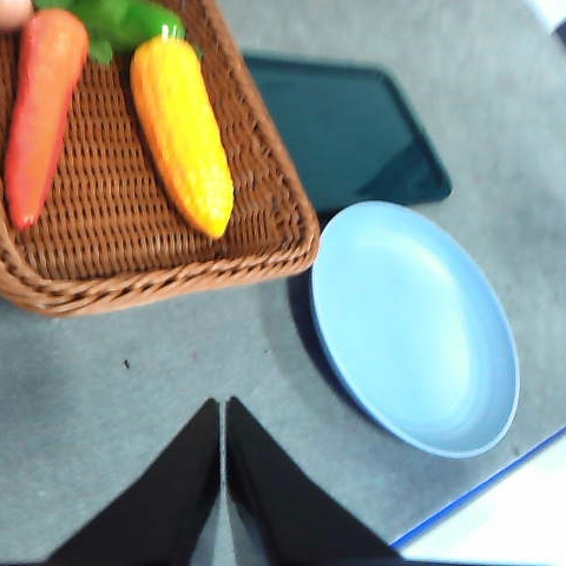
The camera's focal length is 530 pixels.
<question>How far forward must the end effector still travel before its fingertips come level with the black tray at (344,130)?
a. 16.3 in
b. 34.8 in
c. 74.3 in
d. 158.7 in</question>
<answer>a</answer>
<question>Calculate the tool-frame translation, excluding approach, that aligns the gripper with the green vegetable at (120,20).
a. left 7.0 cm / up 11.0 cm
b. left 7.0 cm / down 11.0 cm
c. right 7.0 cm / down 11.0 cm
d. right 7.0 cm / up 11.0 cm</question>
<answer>a</answer>
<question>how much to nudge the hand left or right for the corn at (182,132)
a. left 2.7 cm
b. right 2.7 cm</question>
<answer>a</answer>
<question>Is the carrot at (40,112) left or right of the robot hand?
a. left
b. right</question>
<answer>a</answer>
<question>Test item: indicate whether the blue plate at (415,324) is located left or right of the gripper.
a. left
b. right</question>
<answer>b</answer>
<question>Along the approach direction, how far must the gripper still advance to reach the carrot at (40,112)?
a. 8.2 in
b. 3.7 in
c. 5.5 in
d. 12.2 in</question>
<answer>a</answer>
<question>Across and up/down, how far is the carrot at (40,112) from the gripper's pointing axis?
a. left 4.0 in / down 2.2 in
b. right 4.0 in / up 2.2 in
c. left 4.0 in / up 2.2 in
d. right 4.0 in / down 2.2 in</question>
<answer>c</answer>
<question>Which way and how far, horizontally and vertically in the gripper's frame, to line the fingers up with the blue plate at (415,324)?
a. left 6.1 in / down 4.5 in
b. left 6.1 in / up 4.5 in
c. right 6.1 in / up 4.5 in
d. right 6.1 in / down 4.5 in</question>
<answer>d</answer>
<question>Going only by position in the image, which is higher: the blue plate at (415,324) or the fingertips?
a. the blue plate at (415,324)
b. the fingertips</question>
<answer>a</answer>
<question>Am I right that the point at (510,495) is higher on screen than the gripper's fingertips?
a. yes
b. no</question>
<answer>b</answer>
